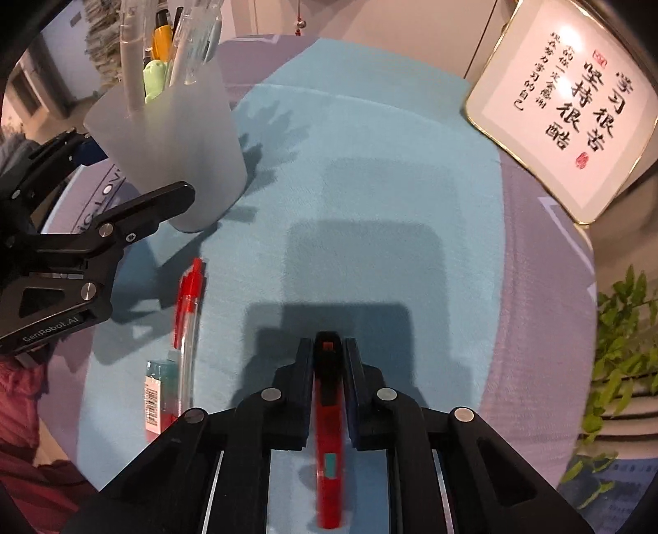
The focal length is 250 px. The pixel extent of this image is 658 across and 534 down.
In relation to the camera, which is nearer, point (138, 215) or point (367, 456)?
point (138, 215)

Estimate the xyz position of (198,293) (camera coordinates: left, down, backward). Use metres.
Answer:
(0.072, 0.007, -0.130)

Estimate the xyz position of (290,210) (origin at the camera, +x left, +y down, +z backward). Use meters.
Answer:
(0.023, -0.043, -0.153)

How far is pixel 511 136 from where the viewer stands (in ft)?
0.565

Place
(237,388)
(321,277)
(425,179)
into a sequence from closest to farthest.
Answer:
(237,388) < (321,277) < (425,179)

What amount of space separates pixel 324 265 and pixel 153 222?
93 mm

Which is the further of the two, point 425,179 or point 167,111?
point 425,179

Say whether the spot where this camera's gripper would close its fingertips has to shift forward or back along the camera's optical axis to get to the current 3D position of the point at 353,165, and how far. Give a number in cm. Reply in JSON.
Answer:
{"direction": "forward", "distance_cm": 3.7}

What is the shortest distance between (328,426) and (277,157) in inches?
6.85

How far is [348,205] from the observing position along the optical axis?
0.156 meters

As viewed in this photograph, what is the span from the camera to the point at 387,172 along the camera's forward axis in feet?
0.546

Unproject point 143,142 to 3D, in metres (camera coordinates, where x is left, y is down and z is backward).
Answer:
(0.076, -0.057, -0.073)

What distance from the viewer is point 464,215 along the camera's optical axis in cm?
15.9

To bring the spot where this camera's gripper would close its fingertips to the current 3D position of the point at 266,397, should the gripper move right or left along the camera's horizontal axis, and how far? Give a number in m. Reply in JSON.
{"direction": "left", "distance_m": 0.021}

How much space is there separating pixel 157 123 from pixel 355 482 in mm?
196

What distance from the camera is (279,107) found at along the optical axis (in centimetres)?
18.6

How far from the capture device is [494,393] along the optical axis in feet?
0.401

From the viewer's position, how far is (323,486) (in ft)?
0.328

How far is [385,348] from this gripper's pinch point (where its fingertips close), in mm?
30

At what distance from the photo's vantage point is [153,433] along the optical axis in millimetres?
94

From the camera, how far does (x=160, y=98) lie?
0.203 feet

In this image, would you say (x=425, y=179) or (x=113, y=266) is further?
(x=425, y=179)

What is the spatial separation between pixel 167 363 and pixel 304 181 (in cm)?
14.1

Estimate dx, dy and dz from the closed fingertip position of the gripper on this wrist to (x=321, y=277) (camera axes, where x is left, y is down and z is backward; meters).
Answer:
(0.004, -0.038, -0.012)

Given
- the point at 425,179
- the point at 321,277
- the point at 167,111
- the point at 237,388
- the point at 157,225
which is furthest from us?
the point at 425,179

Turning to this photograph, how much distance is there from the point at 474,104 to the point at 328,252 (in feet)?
0.728
